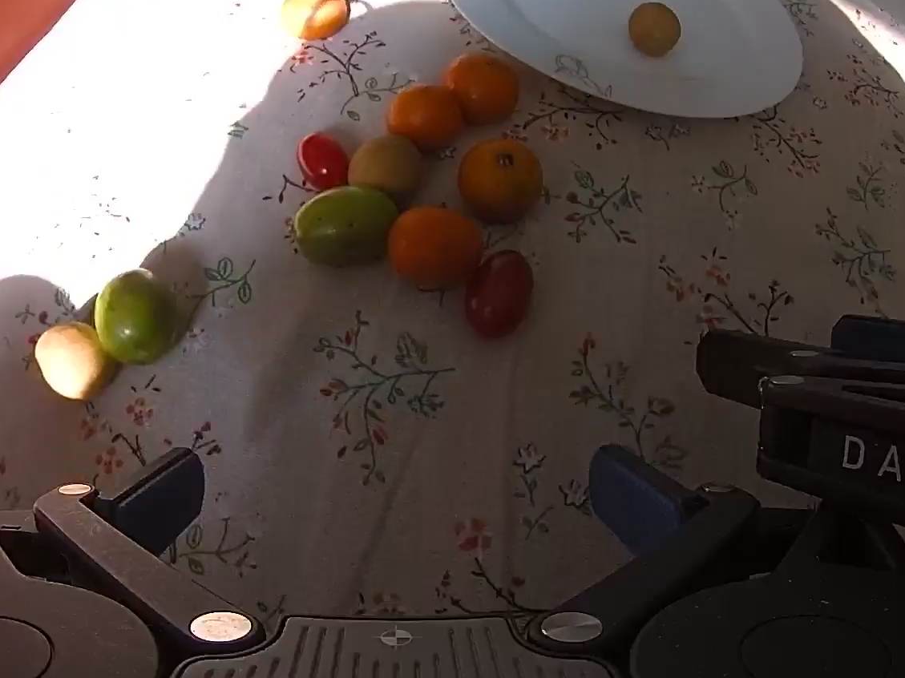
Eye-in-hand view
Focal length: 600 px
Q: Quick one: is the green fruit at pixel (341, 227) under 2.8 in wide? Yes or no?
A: yes
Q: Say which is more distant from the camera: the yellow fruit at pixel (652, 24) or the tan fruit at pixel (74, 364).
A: The yellow fruit, I'd say.
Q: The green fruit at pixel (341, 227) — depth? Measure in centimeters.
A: Around 19.5 cm.
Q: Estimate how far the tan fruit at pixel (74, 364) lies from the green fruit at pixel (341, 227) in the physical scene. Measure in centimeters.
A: About 10.1 cm apart.
